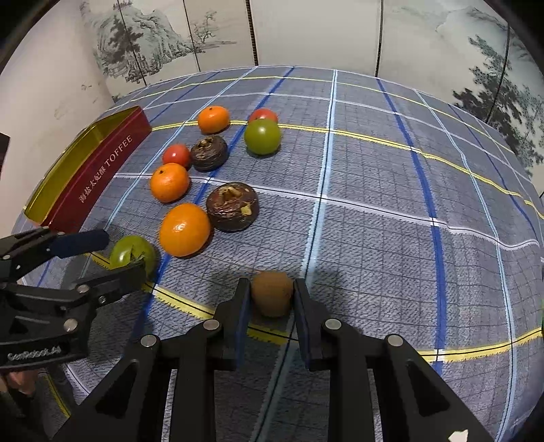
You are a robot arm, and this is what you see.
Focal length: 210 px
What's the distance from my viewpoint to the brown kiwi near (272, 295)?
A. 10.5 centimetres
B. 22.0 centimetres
A.
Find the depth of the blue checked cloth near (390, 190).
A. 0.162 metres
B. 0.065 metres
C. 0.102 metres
A.
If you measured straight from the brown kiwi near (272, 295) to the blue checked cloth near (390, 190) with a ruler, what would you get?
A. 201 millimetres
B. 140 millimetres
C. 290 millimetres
B.
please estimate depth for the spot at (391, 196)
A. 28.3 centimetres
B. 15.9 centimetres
B.
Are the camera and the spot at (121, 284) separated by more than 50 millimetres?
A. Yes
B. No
A.
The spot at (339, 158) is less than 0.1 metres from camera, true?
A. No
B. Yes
A.
